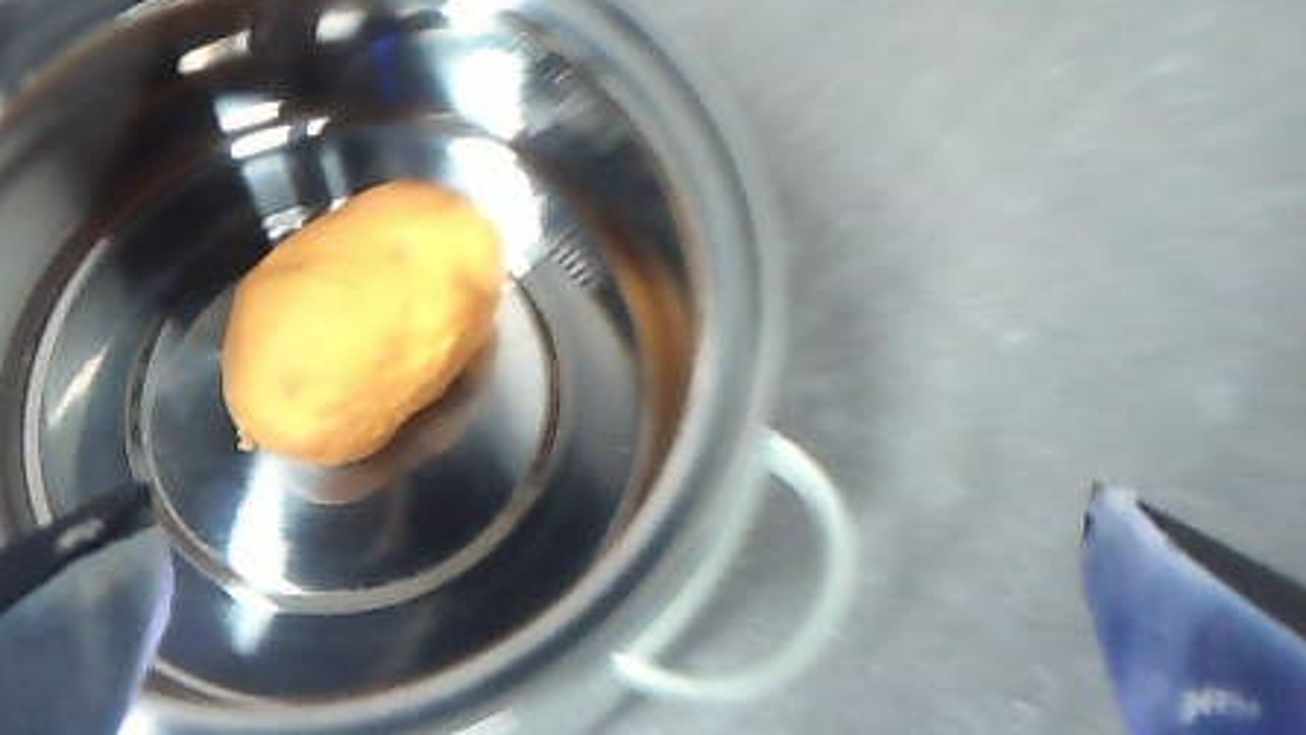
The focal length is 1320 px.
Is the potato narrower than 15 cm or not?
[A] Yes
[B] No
A
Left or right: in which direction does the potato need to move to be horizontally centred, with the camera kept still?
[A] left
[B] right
B
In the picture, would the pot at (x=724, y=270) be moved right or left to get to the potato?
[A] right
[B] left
B
